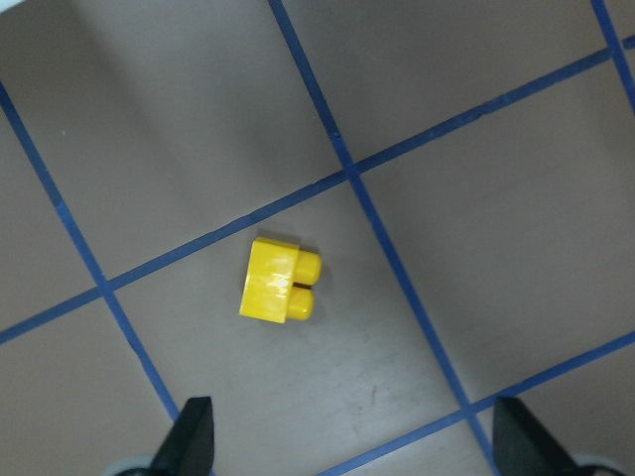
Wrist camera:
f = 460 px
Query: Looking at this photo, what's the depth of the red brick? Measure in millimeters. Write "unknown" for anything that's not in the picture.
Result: unknown
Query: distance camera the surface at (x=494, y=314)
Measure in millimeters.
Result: Roughly 427 millimetres.
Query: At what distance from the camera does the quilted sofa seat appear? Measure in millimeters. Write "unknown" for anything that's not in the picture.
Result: unknown
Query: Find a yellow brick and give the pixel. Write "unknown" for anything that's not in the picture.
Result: (x=281, y=282)
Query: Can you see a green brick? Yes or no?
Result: No.
